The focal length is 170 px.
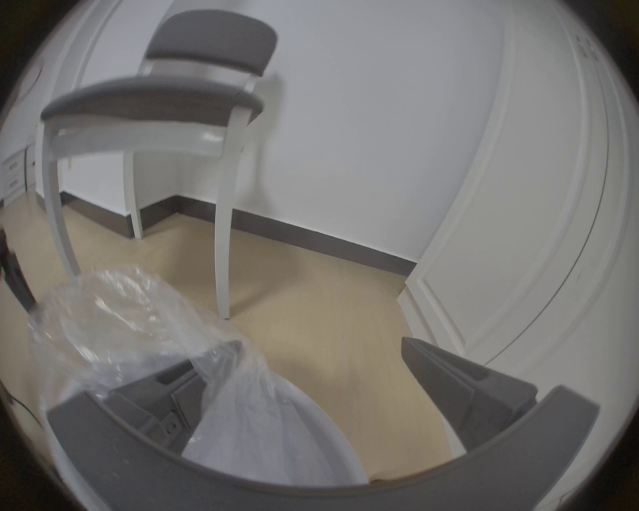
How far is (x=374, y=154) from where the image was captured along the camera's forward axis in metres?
0.57

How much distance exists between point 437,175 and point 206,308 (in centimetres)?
93.3

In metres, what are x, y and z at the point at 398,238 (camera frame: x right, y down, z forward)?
(0.363, -0.084, 0.748)

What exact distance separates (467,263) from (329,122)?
627 millimetres

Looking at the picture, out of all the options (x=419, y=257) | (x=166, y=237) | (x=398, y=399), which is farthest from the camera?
(x=419, y=257)

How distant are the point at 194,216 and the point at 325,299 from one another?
0.69m

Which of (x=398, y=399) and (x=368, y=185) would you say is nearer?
(x=398, y=399)

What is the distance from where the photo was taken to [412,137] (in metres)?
0.53

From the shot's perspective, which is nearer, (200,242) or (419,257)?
(200,242)

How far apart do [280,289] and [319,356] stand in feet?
0.75

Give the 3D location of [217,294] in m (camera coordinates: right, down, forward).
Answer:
(-0.214, 0.079, 0.326)

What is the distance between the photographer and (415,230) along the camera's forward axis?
727 millimetres

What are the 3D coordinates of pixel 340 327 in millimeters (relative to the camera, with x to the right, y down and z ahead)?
(60, 202, 470)

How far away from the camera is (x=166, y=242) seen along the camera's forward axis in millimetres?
498

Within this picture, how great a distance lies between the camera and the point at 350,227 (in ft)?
2.38

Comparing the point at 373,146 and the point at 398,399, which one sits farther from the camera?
the point at 373,146

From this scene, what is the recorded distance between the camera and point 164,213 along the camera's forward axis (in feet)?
1.94

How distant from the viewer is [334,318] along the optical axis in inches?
19.27

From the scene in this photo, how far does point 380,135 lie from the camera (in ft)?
1.75

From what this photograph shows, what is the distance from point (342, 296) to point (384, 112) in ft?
2.25

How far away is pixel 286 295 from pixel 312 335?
146 mm

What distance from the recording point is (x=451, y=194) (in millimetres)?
631

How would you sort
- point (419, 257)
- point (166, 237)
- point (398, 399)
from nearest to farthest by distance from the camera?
point (398, 399) → point (166, 237) → point (419, 257)
